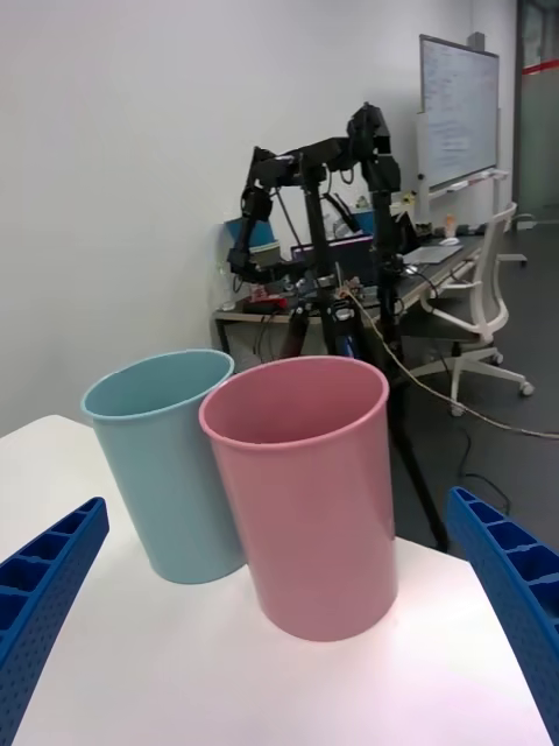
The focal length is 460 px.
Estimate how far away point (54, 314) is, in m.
1.52
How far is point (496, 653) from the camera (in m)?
0.38
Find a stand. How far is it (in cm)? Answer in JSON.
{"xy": [316, 175], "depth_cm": 86.7}
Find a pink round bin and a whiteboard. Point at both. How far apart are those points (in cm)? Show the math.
Pink round bin: pixel (305, 494), depth ≈ 34.5 cm
Whiteboard: pixel (448, 110), depth ≈ 323.2 cm
Offset in the image plane ≈ 233.9 cm
Depth offset = 323.2 - 34.5 = 288.7 cm
Straight-line distance = sqrt(offset in the image plane^2 + depth offset^2) = sqrt(233.9^2 + 288.7^2) = 371.6 cm
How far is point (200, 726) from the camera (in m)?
0.37
